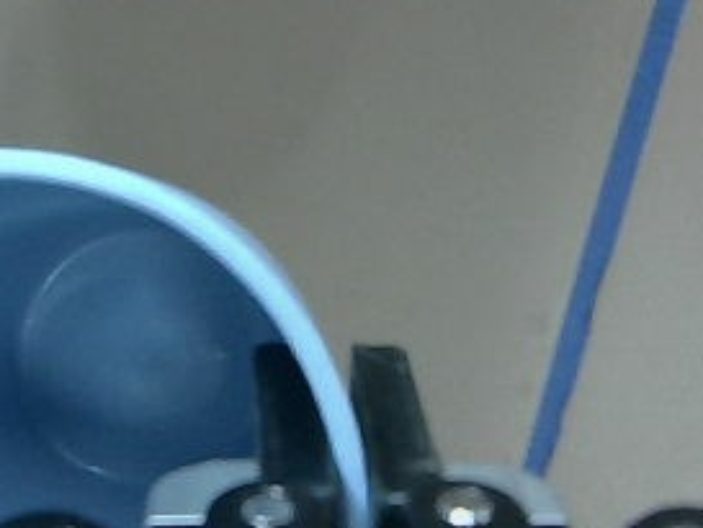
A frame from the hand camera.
further back: the surface at (x=269, y=480) or the surface at (x=390, y=209) ... The surface at (x=390, y=209).
further back: the surface at (x=655, y=21) or the surface at (x=127, y=361) ... The surface at (x=655, y=21).
depth at the surface at (x=596, y=27) ... 32.2 cm.
the surface at (x=297, y=264) → the surface at (x=390, y=209) length ... 2.8 cm.
